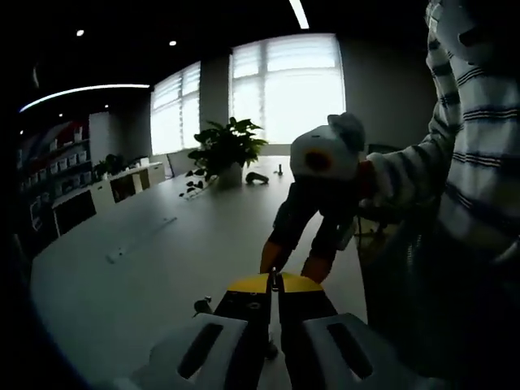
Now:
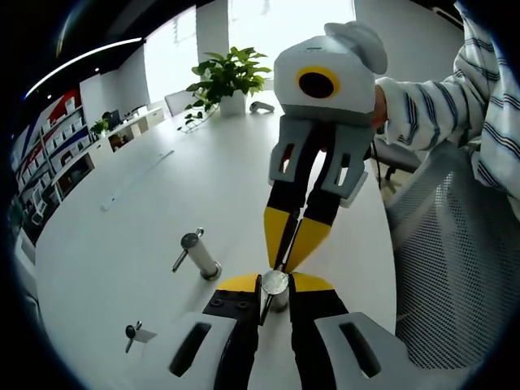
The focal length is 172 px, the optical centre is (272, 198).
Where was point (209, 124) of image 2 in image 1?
[208, 193]
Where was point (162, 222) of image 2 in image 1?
[169, 283]
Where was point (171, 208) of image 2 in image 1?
[177, 272]
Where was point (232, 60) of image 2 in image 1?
[231, 130]
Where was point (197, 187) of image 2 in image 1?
[200, 257]
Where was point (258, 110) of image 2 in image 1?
[254, 181]
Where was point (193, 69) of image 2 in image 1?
[195, 136]
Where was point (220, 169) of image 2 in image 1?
[219, 242]
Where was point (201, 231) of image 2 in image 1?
[209, 299]
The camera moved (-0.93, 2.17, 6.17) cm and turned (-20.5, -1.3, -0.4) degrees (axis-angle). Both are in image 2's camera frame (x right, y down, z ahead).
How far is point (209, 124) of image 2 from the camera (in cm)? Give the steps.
In image 1: (208, 193)
Lens distortion: too large to triangulate
Depth ≈ 65.9 cm
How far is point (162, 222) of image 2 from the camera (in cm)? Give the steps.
In image 1: (169, 283)
Lens distortion: too large to triangulate
Depth ≈ 24.3 cm
